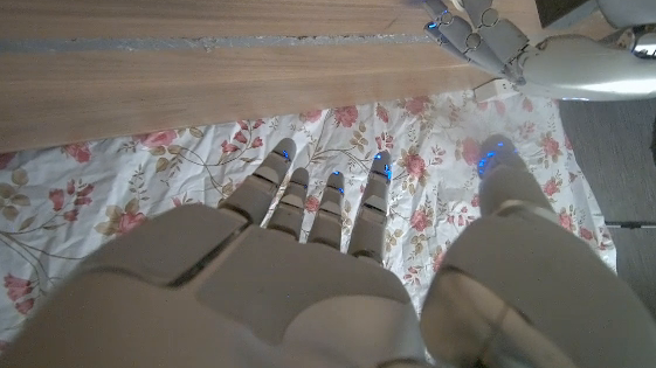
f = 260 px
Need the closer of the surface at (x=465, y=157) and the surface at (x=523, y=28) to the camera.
Depth-wise, of the surface at (x=465, y=157) and the surface at (x=523, y=28), the nearer is the surface at (x=523, y=28).
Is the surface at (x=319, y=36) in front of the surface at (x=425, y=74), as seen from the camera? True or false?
true
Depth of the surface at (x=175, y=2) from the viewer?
The surface at (x=175, y=2) is at a depth of 21.4cm.
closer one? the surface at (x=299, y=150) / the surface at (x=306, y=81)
Of the surface at (x=299, y=150) and the surface at (x=306, y=81), the lower depth value goes to the surface at (x=306, y=81).
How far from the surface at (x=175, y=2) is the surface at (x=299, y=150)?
Measured point to point, the surface at (x=299, y=150) and the surface at (x=175, y=2) are 36.2cm apart.
